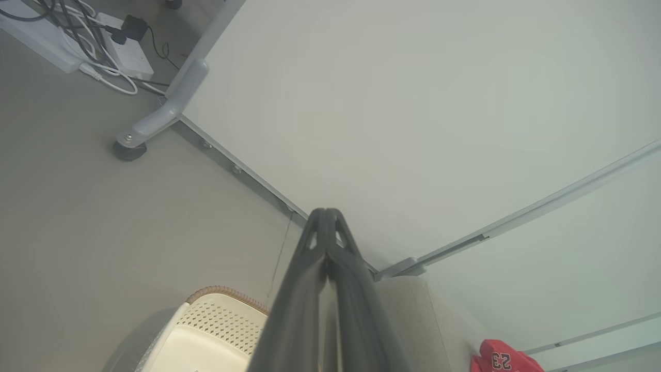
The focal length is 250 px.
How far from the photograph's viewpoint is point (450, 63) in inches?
22.83

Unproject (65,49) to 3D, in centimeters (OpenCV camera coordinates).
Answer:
(-66.5, -37.0, 58.0)

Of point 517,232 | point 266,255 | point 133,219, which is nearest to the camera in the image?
point 133,219

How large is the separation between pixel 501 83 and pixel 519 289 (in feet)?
3.07

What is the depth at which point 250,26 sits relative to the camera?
0.56 meters

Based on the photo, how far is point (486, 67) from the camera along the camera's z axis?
580 mm

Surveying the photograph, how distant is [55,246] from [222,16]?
0.56 m

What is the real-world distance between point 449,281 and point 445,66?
2.897ft

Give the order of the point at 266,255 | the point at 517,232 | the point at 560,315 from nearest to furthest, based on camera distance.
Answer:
the point at 266,255 < the point at 517,232 < the point at 560,315

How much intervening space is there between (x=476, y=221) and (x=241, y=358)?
83.0cm

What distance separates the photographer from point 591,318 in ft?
3.83

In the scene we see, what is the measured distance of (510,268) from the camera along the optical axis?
1008 mm

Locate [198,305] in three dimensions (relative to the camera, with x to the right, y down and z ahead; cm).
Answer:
(-23.6, 19.3, 44.0)

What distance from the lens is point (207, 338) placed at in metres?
0.49

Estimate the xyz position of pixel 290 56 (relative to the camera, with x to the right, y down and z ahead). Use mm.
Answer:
(-96, -334, 590)

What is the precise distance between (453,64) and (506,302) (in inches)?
43.89

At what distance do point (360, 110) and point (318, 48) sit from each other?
180 millimetres

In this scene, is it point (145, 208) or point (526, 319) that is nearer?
point (145, 208)

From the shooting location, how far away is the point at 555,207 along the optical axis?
81.6 cm

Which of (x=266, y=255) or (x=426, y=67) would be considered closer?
(x=426, y=67)

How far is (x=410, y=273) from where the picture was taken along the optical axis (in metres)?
1.07

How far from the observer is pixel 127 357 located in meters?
0.41
